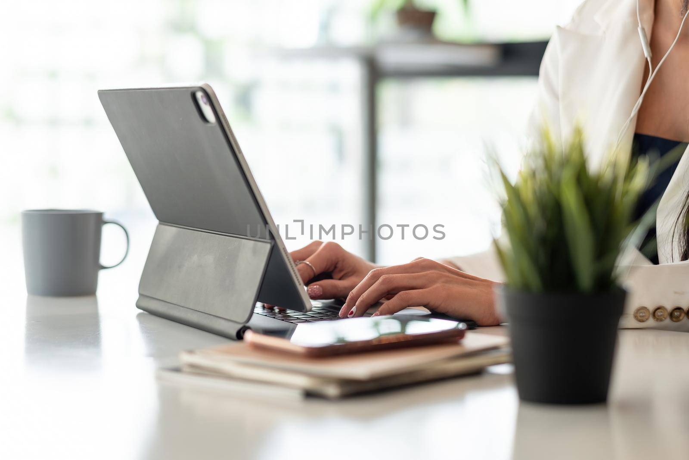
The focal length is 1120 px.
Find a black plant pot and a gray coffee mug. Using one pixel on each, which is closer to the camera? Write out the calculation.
Black plant pot: pixel (563, 344), depth ≈ 71.4 cm
Gray coffee mug: pixel (63, 250), depth ≈ 119.0 cm
Comparison: 71.4 < 119.0
Answer: black plant pot
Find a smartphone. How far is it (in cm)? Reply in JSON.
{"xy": [360, 334], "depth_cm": 79.5}
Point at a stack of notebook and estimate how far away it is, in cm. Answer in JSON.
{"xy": [331, 370], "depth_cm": 73.5}
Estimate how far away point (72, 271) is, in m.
1.208
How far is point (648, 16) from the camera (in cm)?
140.2
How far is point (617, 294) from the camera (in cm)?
71.2
